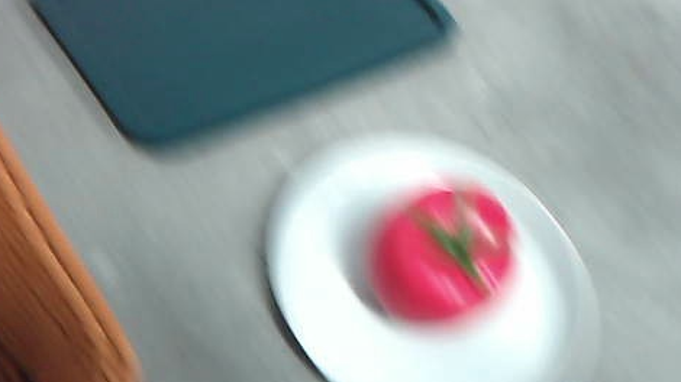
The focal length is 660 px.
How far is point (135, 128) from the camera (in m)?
0.380
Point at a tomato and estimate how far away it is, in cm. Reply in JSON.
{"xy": [441, 259], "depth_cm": 32.0}
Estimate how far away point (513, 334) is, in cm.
37.8
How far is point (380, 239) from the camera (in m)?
0.334
